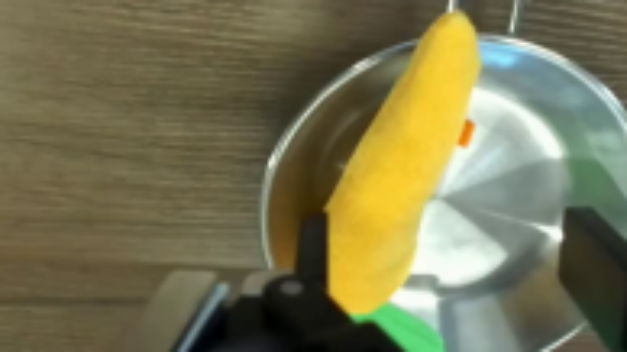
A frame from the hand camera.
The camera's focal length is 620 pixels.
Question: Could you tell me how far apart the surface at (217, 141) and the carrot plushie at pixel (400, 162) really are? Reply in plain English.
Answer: roughly 8.2 centimetres

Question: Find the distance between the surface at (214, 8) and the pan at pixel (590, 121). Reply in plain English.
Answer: Looks like 13.1 centimetres.

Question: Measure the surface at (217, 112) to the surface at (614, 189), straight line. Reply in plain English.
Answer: Close to 14.1 centimetres.

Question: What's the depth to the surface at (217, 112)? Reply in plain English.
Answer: It's roughly 22.6 centimetres from the lens.

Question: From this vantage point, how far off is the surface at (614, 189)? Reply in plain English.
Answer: Looks like 20.4 centimetres.

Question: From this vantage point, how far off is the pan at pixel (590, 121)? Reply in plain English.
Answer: Its depth is about 20.0 centimetres.

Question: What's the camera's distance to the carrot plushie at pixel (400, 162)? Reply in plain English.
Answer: About 17.7 centimetres.

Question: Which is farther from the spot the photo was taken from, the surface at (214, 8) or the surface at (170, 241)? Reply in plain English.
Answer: Looks like the surface at (170, 241).

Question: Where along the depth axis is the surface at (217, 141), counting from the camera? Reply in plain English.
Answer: Maybe 23.1 centimetres.

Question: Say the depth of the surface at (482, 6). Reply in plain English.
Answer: It's about 20.3 centimetres away.

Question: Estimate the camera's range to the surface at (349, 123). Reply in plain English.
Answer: I'd say 22.0 centimetres.

